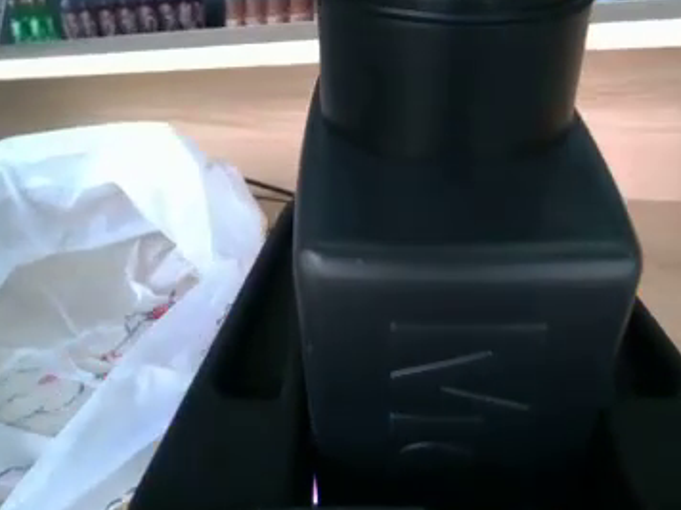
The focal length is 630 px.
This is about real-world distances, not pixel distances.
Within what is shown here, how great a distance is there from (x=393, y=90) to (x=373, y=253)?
0.02 metres

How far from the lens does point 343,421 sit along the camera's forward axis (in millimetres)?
73

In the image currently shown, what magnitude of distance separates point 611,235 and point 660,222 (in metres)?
0.50

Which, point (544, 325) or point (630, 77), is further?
point (630, 77)

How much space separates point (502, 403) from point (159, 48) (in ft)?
1.87

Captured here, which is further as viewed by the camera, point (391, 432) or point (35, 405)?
point (35, 405)

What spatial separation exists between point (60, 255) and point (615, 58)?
48.9 cm

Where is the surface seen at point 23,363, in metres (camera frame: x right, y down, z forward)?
(-0.219, 0.076, 0.452)

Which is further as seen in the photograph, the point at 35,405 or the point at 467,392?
the point at 35,405

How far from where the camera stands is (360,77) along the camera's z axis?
6.8cm

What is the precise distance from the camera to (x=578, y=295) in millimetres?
61

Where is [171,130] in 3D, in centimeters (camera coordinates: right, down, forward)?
(-11.7, -8.7, 44.2)

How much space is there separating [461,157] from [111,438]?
11.33 inches

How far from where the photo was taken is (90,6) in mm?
1750

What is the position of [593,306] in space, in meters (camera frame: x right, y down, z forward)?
(0.026, 0.005, 0.062)

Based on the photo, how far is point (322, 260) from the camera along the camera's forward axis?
0.06m

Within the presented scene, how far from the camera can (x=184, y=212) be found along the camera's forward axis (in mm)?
470

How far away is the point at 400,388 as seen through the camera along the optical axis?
0.07 m

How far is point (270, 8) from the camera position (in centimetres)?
172.2

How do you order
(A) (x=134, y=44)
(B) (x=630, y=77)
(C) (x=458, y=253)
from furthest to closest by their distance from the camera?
(A) (x=134, y=44) > (B) (x=630, y=77) > (C) (x=458, y=253)

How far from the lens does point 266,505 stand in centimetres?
6.7

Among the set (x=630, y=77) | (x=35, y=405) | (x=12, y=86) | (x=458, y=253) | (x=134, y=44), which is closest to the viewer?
(x=458, y=253)
